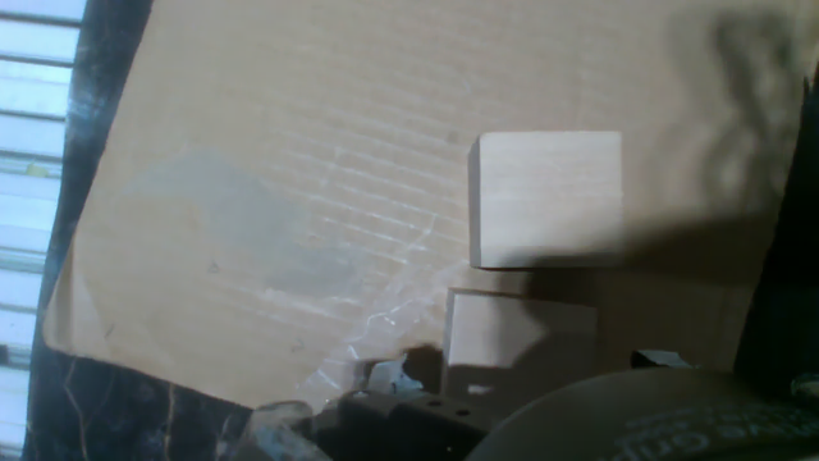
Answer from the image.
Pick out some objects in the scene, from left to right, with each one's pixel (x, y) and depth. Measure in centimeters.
cardboard sheet: [275, 205]; 25.8 cm
wooden block: [503, 354]; 20.1 cm
wooden block: [538, 199]; 20.6 cm

